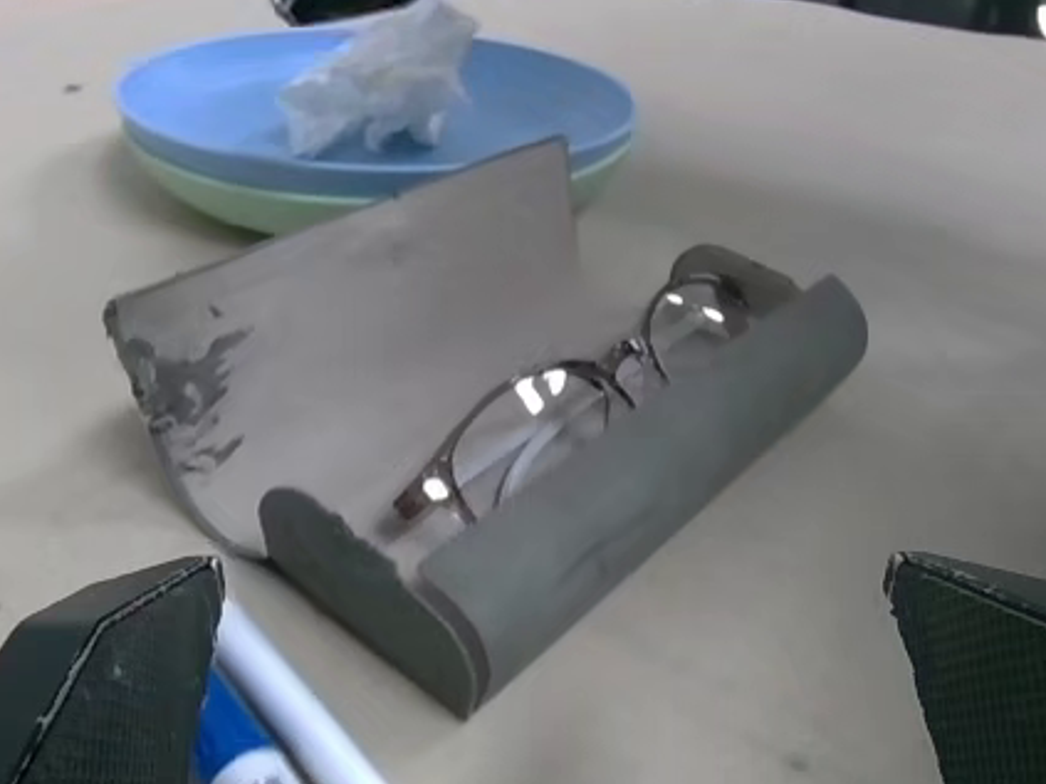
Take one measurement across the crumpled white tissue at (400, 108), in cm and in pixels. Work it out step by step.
True size ≈ 4.3 cm
Edge pixels: (349, 43), (430, 145)
Size in pixels = √((430 − 349)² + (145 − 43)²) = 130 px
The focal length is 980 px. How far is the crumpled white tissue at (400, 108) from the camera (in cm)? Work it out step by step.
Depth = focal length × true size ÷ size in pixels = 980 × 4.3 ÷ 130 = 32.4 cm
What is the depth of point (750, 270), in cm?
24.6
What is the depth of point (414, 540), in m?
0.202
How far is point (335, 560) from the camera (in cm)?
16.9
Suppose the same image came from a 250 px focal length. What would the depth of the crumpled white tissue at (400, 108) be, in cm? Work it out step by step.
Depth = focal length × true size ÷ size in pixels = 250 × 4.3 ÷ 130 = 8.3 cm
